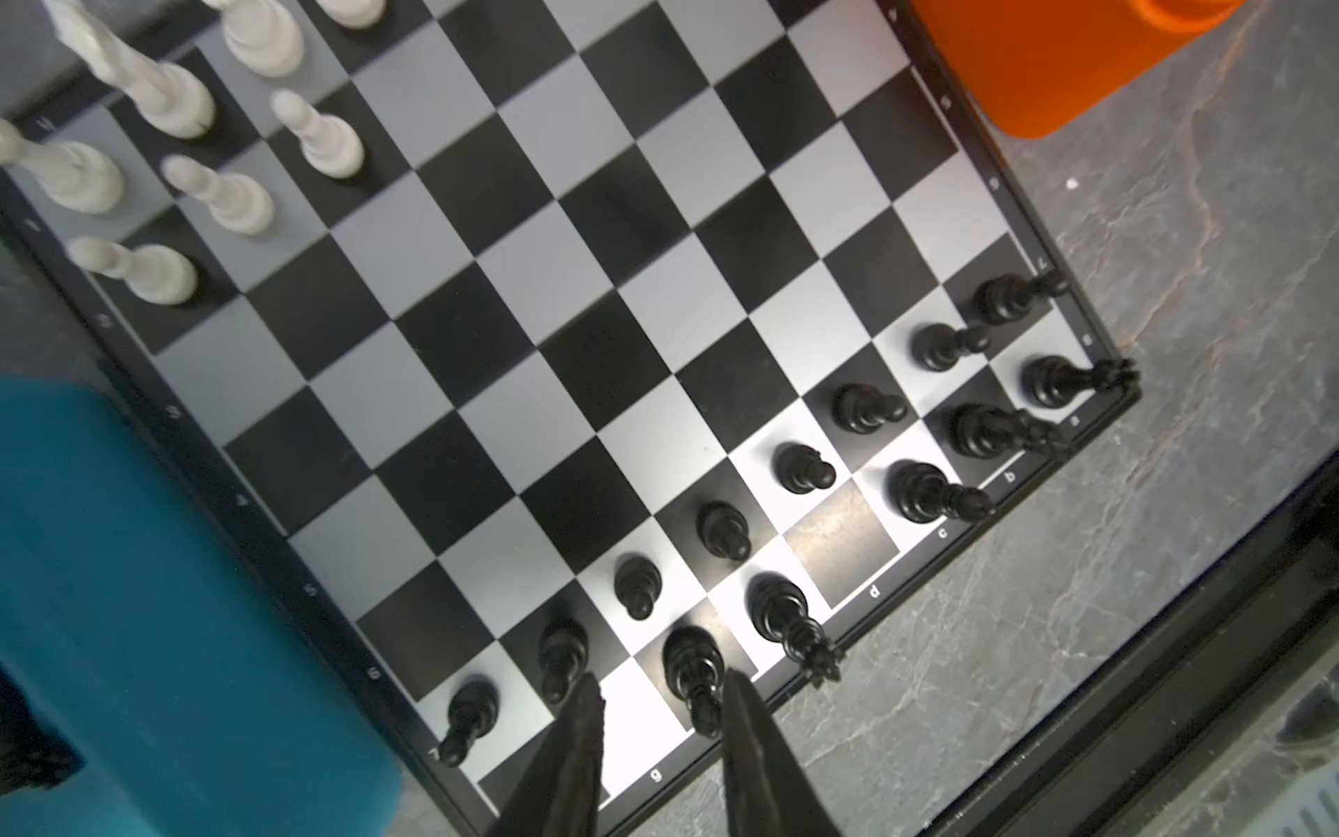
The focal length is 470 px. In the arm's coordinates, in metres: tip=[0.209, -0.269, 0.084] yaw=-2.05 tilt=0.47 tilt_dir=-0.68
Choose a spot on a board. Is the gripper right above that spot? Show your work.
Board: at (579, 290)
Spot straight below the gripper: (646, 615)
Error right in the picture ~ -0.020 m
Error up in the picture ~ 0.092 m
Picture right, in the arm's axes = (cos(yaw), sin(yaw)) = (cos(-2.05), sin(-2.05)) = (-0.461, -0.887)
Picture up, in the arm's axes = (-sin(yaw), cos(yaw)) = (0.887, -0.461)
Move = error right * picture right + error up * picture up = -0.020 * (-0.461, -0.887) + 0.092 * (0.887, -0.461) = (0.091, -0.025) m
Target = tip + move = (0.209, -0.269) + (0.091, -0.025) = (0.300, -0.294) m
Length of the move = sqrt(0.091**2 + (-0.025)**2) = 0.094 m
Lined up (within 0.02 m)? 0.094 >= 0.02, so no
